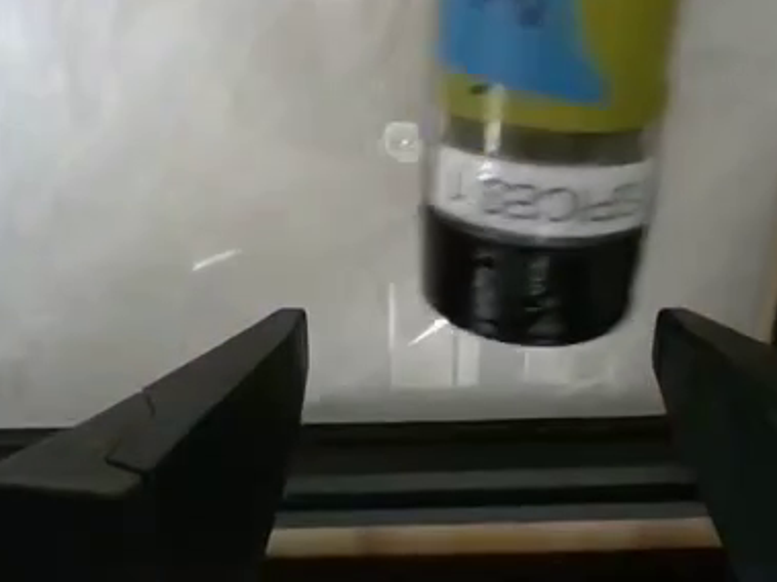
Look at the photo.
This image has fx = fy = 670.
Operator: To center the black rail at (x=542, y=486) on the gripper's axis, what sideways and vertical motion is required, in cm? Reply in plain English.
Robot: Aligning the claw with the black rail at (x=542, y=486) in the end effector's frame takes 2 centimeters right and 8 centimeters down.
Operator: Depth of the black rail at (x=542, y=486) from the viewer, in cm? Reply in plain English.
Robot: In this image, the depth of the black rail at (x=542, y=486) is roughly 18 centimeters.
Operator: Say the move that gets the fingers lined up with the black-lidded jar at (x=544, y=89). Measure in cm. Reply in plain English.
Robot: For a straight-on approach to the black-lidded jar at (x=544, y=89), shift the end effector 1 centimeter right and 4 centimeters up.
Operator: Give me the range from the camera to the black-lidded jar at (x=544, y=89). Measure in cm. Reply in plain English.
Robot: The z-distance from the camera to the black-lidded jar at (x=544, y=89) is 10 centimeters.
